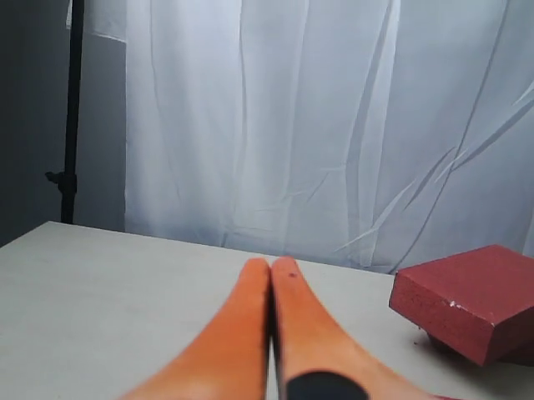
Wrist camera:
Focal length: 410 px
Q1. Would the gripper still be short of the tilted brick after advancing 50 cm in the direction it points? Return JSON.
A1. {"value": false}

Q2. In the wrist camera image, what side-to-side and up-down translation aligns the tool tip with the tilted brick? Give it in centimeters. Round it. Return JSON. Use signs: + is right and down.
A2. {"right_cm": 23, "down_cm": 22}

